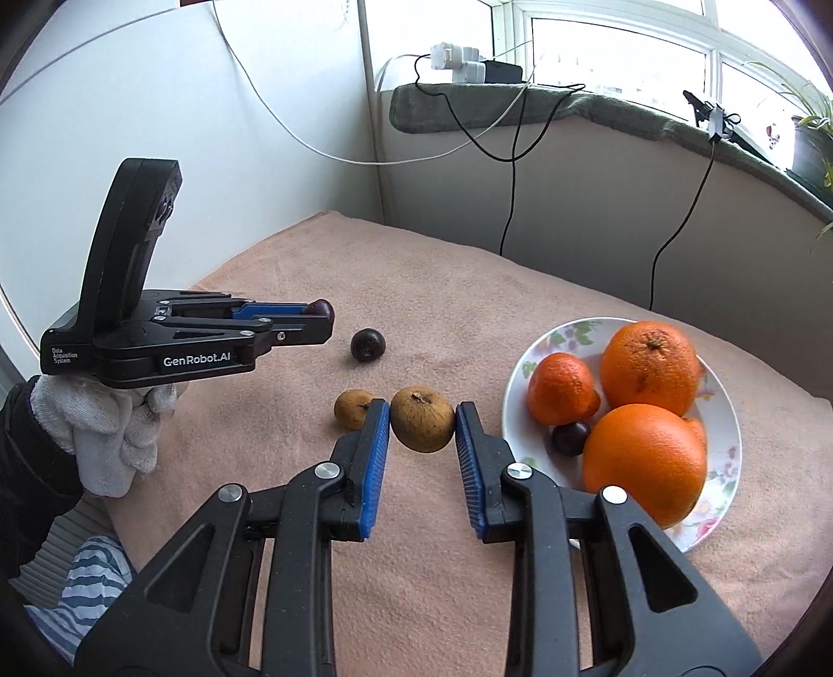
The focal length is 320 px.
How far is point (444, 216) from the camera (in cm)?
52.3
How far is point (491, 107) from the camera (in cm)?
35.7
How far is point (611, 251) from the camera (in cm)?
37.6
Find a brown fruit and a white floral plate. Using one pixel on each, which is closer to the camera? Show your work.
Brown fruit: pixel (420, 412), depth ≈ 11.3 cm
White floral plate: pixel (585, 339), depth ≈ 21.4 cm
Depths: 11.3 < 21.4
Answer: brown fruit
